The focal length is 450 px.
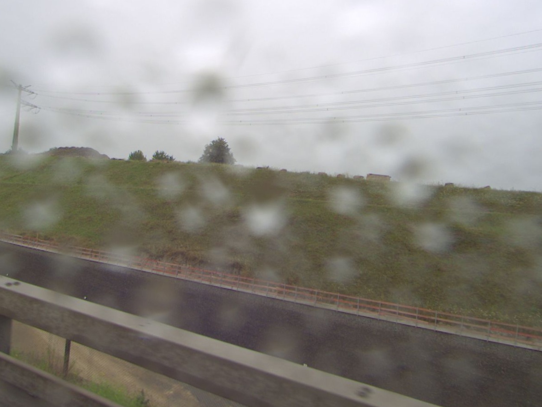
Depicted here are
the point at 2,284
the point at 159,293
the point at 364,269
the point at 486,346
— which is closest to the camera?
the point at 486,346

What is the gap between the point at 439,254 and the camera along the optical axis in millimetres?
45524

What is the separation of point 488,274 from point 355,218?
15391 mm

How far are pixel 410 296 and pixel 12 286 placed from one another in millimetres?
54886

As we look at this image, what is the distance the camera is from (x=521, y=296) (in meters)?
39.3

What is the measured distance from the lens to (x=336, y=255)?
159 ft

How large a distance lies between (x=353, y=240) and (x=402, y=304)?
36.4ft

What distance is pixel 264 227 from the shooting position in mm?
55860

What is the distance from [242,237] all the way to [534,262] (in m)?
28.9

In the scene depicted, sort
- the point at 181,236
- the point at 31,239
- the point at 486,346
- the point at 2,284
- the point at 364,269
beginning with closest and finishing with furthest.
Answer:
1. the point at 486,346
2. the point at 364,269
3. the point at 181,236
4. the point at 2,284
5. the point at 31,239

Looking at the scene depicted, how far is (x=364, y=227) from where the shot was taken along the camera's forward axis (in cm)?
5181

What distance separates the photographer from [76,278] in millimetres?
56267

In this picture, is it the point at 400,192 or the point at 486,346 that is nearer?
the point at 486,346

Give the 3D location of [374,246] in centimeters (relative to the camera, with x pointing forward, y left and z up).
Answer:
(4837, -1048, -432)

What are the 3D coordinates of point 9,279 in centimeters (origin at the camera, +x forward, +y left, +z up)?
(6399, 3921, -1099)

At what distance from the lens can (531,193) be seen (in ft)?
180

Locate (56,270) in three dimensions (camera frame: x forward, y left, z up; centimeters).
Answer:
(5881, 2927, -877)

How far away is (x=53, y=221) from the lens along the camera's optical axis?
7191 cm

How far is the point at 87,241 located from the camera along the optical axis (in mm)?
61853

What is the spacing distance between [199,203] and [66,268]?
66.2 feet

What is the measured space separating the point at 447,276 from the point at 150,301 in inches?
1187

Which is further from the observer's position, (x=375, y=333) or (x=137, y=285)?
(x=137, y=285)

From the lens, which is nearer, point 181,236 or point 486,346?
point 486,346
